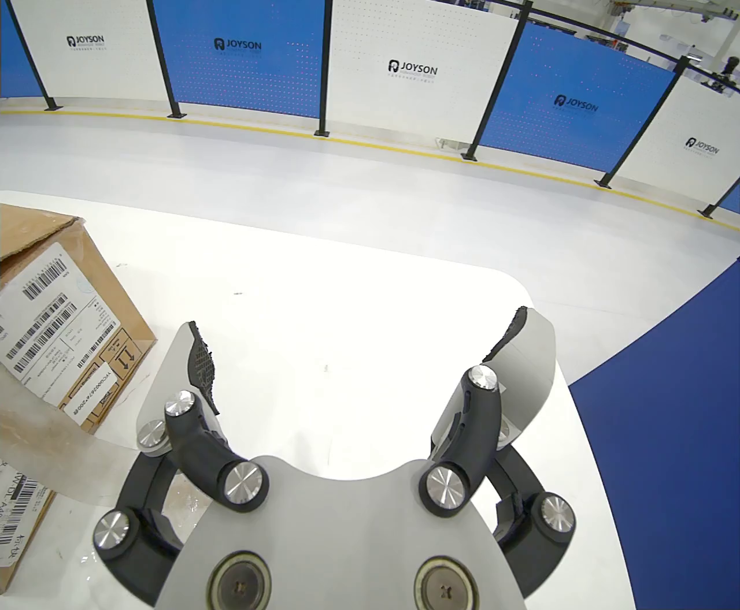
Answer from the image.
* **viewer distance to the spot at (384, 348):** 13in
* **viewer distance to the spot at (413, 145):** 106in
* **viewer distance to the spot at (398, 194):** 80in
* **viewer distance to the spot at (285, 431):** 10in
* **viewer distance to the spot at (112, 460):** 9in
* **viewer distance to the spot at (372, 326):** 14in
